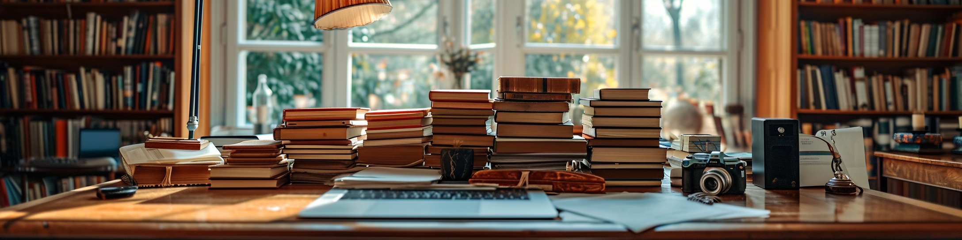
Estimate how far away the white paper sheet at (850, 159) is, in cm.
154.9
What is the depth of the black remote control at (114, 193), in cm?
118.7
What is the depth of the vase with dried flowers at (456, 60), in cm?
328.1
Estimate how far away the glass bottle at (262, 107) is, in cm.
325.4
